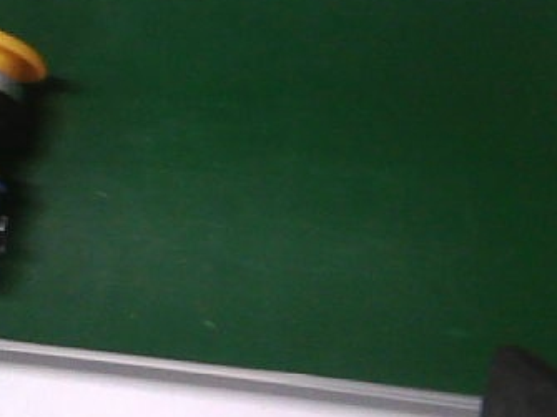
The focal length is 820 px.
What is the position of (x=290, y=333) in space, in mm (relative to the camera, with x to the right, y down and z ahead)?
(3, 37, 246)

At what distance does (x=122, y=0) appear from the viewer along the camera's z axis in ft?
0.937

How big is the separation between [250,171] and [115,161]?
0.045m

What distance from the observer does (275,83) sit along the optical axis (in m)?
0.272

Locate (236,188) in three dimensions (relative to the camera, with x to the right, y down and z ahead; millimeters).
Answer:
(-13, -6, 262)

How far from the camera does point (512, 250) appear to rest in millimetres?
251

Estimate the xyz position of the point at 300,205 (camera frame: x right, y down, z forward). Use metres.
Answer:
(0.007, -0.001, 0.259)

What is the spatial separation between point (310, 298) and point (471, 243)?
2.00 inches

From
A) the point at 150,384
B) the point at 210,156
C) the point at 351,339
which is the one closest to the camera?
the point at 351,339

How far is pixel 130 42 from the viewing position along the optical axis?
0.920 feet

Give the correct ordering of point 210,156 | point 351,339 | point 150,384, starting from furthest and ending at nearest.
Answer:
point 150,384 → point 210,156 → point 351,339

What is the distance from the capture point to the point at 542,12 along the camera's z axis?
0.902 feet

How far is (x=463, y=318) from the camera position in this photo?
24.5 cm

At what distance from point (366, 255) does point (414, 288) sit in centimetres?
1.7

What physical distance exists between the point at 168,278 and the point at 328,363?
0.180 feet

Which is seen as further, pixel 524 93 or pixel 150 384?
pixel 150 384

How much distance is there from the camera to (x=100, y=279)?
0.254m

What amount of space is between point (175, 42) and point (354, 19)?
61 millimetres

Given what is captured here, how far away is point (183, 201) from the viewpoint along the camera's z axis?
0.261 m

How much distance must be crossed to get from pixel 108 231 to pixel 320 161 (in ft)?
0.234

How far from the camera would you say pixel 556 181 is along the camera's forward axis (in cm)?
25.7

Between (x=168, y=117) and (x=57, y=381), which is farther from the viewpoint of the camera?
(x=57, y=381)

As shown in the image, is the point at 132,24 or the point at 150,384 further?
the point at 150,384
